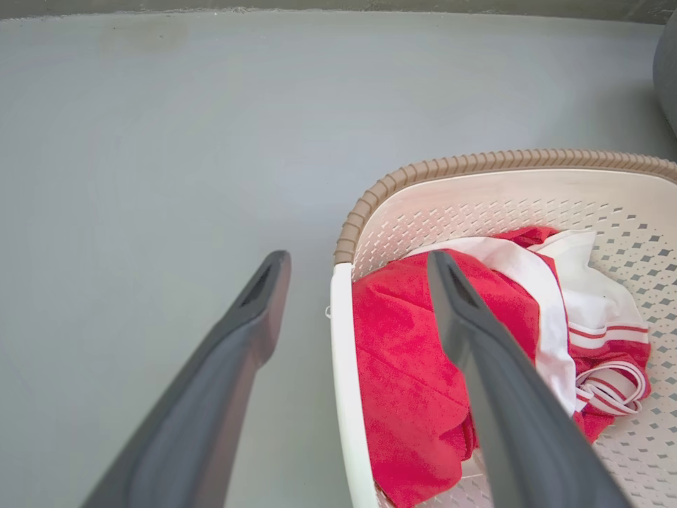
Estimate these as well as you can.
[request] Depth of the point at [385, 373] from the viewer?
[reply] 0.20 metres
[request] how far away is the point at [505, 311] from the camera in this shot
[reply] 0.22 metres
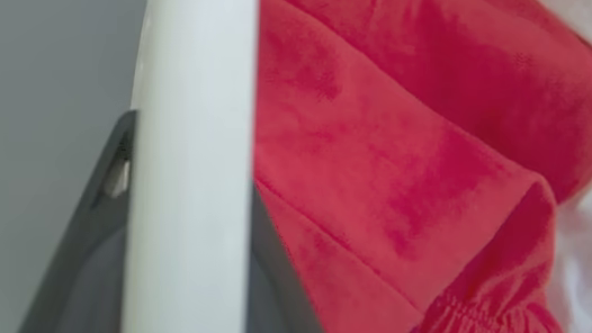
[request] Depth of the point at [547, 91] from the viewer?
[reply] 0.18 metres
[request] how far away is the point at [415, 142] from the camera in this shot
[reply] 0.16 metres
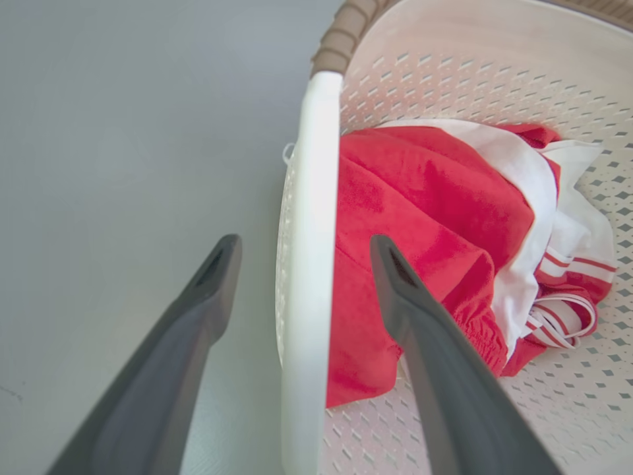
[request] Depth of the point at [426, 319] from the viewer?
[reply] 0.08 metres
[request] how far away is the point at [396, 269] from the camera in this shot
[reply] 0.09 metres
